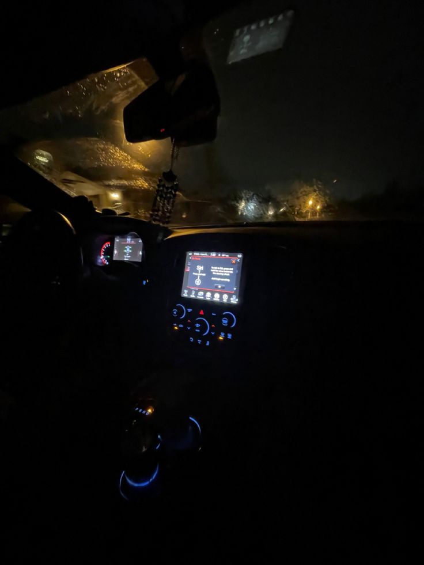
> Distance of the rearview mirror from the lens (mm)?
765 mm.
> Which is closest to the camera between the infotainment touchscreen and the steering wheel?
The infotainment touchscreen.
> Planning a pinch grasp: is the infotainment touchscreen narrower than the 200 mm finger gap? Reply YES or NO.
YES.
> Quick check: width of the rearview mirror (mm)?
264 mm.
